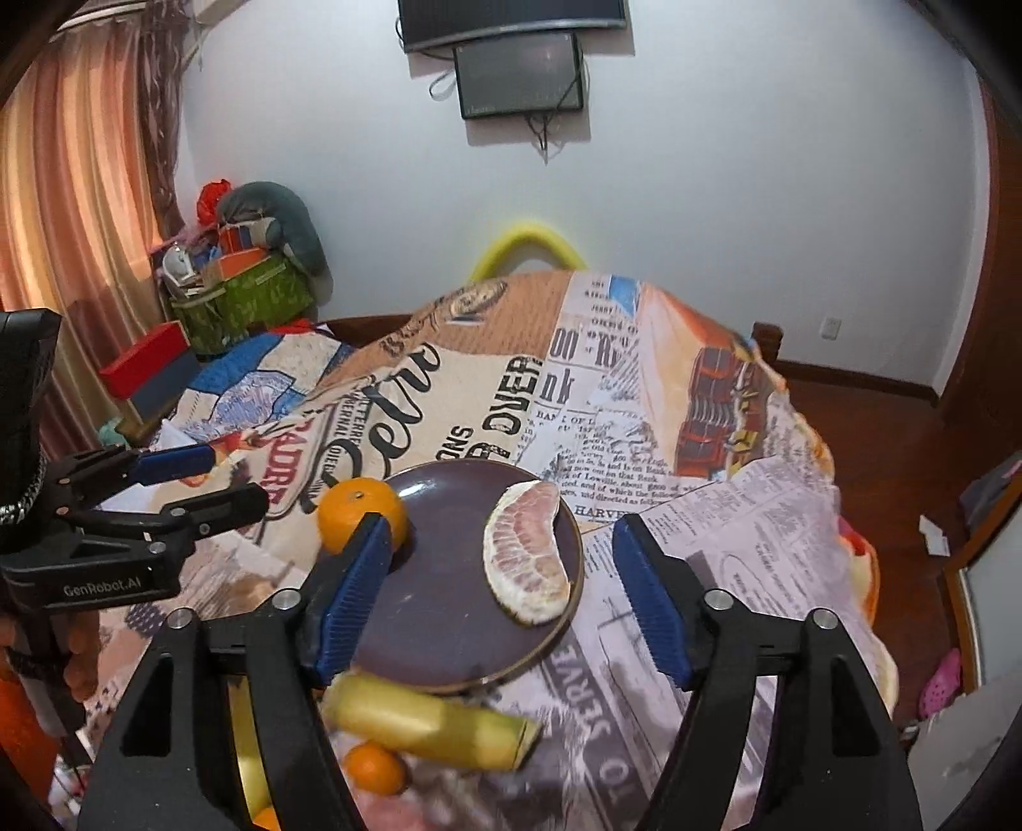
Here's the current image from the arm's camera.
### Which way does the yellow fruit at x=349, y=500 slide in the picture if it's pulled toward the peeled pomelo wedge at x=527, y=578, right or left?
right

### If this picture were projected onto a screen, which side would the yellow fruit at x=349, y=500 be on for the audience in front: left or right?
left

